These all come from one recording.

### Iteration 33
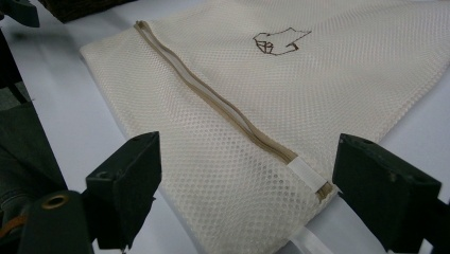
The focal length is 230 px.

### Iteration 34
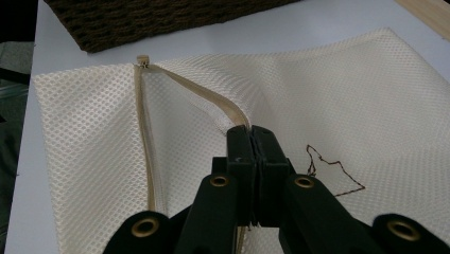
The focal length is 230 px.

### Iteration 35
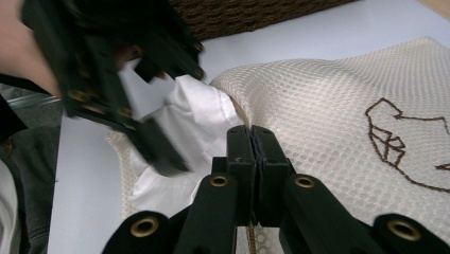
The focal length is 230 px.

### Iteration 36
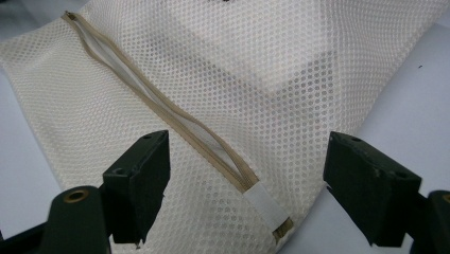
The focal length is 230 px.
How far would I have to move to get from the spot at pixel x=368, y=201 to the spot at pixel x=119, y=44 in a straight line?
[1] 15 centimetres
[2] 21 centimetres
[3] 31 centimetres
2
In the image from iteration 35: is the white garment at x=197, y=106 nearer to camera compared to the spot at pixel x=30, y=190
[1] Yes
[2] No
1
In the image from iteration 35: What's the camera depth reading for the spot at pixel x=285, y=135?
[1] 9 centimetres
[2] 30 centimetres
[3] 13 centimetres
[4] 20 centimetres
4
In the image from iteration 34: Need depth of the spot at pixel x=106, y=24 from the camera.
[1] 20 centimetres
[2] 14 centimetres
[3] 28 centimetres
3
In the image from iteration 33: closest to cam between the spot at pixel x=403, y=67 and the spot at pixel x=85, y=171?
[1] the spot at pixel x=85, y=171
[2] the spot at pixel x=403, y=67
1
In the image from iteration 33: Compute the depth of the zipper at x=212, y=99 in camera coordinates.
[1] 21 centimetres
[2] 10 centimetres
1
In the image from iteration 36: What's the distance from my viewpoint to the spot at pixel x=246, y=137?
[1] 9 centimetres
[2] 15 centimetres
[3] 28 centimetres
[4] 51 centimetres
2
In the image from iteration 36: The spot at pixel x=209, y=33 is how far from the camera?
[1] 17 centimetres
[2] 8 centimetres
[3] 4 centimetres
1
